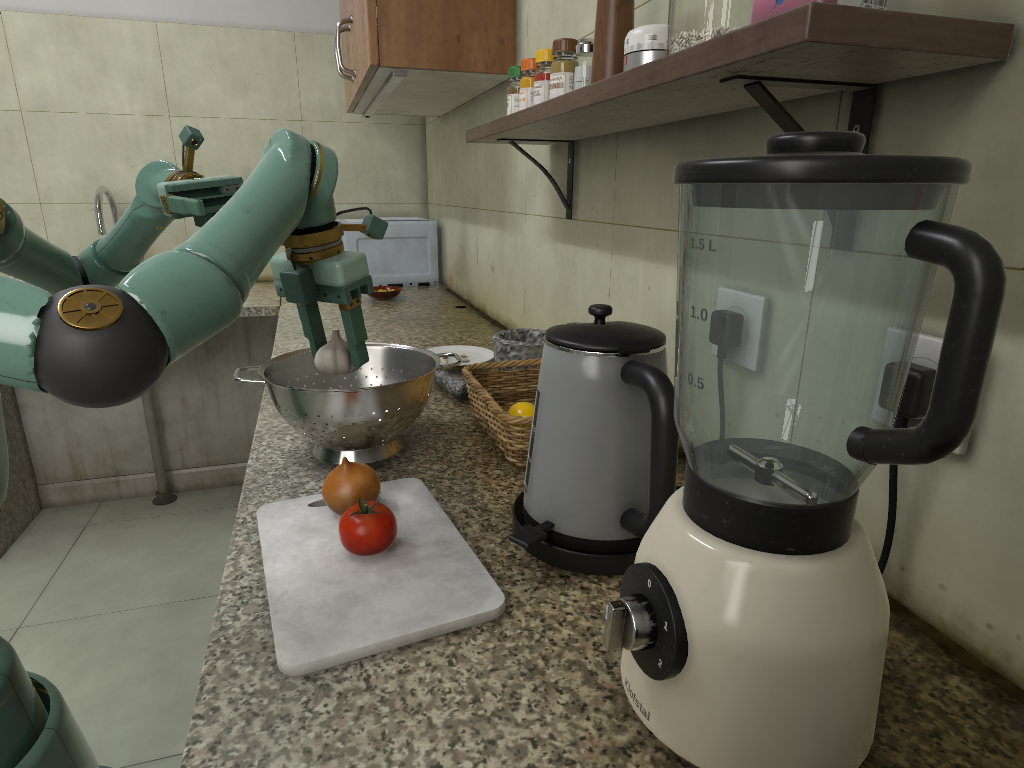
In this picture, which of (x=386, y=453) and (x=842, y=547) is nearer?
(x=842, y=547)

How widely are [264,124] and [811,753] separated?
2.54 metres

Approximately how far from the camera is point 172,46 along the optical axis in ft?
7.16

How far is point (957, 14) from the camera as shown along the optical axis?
0.46 m

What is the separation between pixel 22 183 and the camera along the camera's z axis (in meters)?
2.17

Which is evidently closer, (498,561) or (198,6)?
(498,561)

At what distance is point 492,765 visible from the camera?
0.40 metres

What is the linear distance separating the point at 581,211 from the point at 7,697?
1087 mm

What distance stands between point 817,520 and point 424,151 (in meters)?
2.45

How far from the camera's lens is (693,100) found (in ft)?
2.06

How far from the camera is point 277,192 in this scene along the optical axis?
1.970ft

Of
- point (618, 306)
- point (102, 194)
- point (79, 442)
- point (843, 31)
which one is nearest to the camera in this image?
point (843, 31)

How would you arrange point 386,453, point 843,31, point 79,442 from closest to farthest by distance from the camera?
point 843,31 < point 386,453 < point 79,442

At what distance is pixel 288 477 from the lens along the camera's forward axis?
79.8cm

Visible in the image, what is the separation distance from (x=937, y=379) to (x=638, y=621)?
0.22 meters

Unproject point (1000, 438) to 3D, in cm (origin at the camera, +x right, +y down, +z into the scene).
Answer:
(35.7, 4.0, 45.7)

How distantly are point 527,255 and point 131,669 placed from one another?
1491mm

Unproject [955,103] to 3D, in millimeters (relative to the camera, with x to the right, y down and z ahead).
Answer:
(332, -210, 468)

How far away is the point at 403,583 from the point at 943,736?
41.9cm

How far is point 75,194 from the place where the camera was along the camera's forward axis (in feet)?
7.29

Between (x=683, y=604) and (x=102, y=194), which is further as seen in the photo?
(x=102, y=194)

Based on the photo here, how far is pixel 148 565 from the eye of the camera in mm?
2108

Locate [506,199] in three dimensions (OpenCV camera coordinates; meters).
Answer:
(-0.014, -0.458, 1.555)
